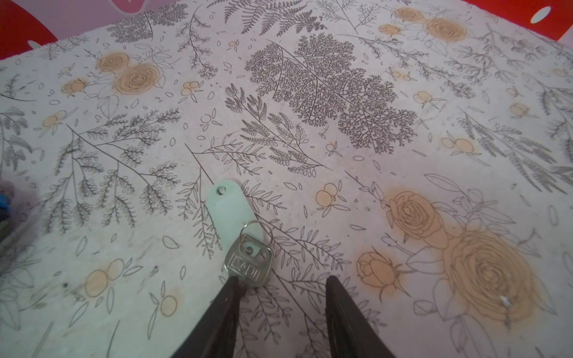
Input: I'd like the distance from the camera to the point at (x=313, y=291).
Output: 10.1 cm
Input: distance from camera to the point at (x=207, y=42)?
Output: 20.6 cm
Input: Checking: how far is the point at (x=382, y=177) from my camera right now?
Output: 12.9 cm
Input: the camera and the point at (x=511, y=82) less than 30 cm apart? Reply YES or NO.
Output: YES
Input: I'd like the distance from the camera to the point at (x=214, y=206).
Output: 12.2 cm
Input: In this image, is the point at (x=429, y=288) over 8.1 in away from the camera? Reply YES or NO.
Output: NO
